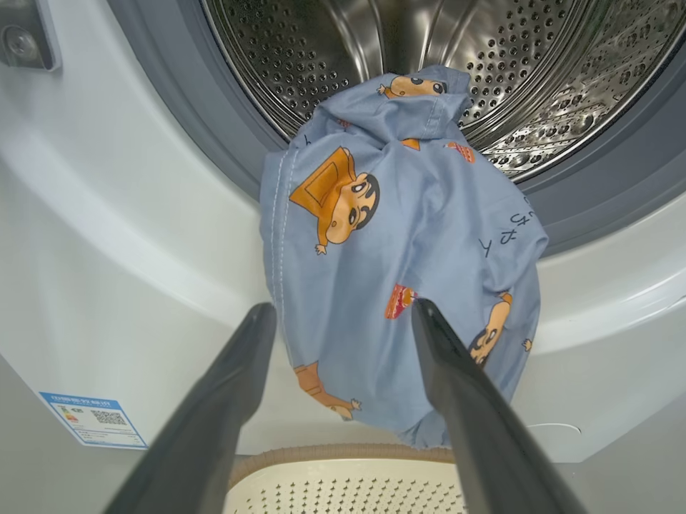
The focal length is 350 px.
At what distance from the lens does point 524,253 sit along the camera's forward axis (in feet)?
0.56

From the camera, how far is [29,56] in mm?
125

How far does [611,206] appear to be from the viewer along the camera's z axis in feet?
0.64

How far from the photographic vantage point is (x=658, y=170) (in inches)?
7.16
